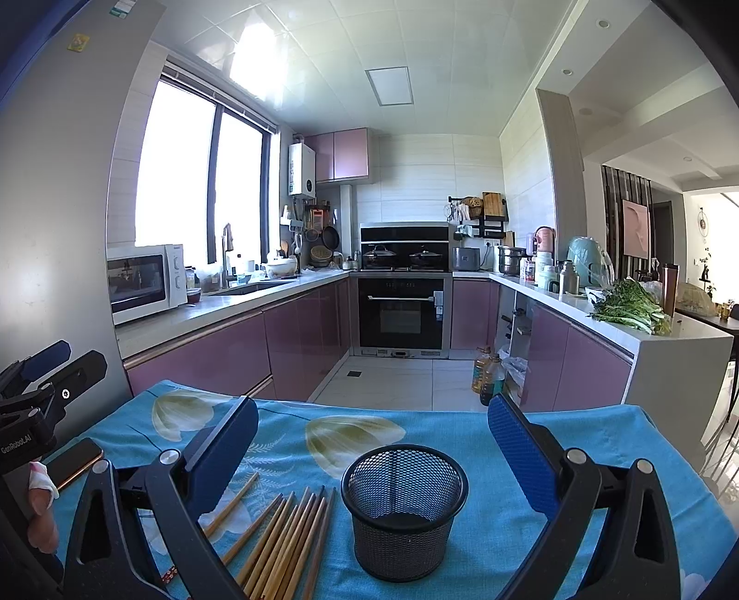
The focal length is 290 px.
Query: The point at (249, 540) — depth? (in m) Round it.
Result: That's 0.19 meters.
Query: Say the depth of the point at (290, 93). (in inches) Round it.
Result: Close to 62 inches.
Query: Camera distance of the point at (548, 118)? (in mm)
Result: The point at (548, 118) sits about 1256 millimeters away.
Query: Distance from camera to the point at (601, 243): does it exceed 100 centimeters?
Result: yes
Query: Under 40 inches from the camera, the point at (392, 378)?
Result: no
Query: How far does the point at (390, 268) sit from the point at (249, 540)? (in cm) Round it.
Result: Approximately 244 centimeters.
